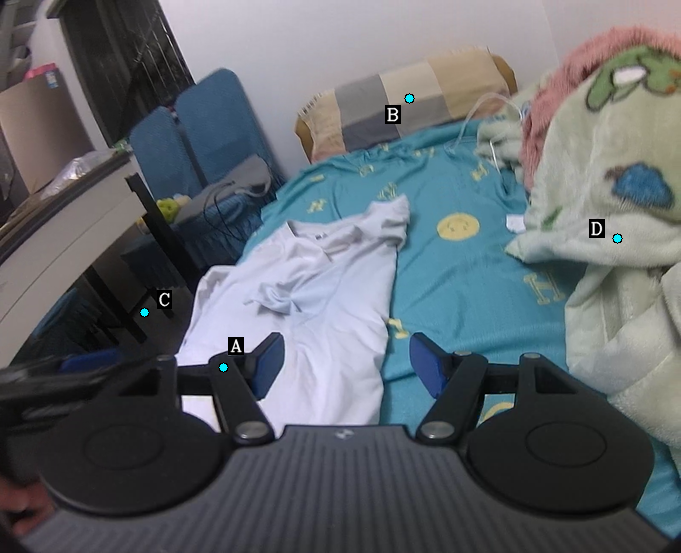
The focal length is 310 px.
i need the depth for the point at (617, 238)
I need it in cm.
around 18.2 centimeters
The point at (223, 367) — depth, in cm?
around 8.8 centimeters
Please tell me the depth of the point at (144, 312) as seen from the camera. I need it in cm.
around 162.1 centimeters
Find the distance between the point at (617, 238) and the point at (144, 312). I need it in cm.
around 205.3 centimeters
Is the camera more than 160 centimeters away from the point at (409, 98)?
no
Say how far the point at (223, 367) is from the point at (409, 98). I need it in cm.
around 99.2 centimeters
